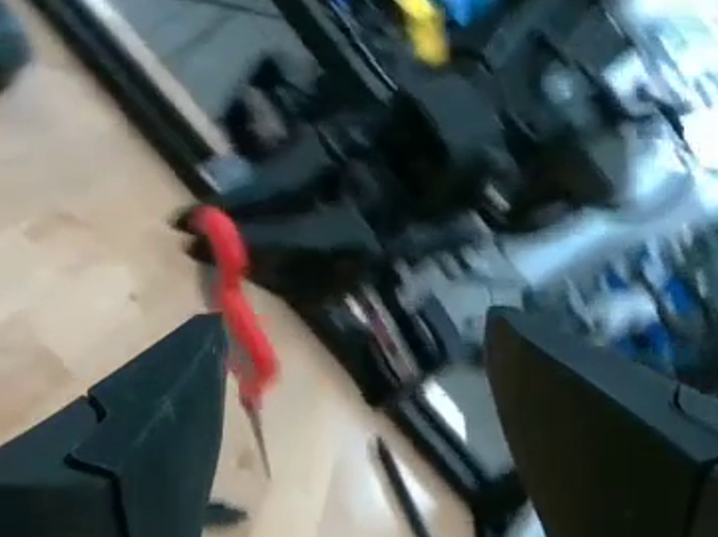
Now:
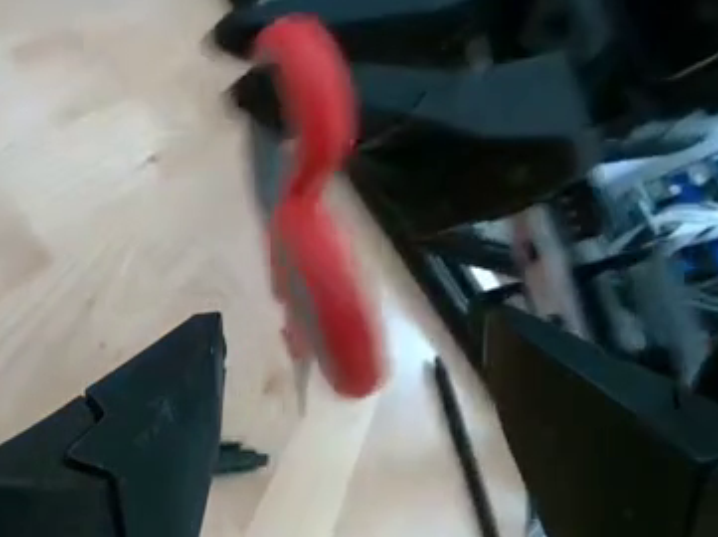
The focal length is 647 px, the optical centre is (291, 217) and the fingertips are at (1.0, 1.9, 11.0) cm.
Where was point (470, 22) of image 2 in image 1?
[312, 189]
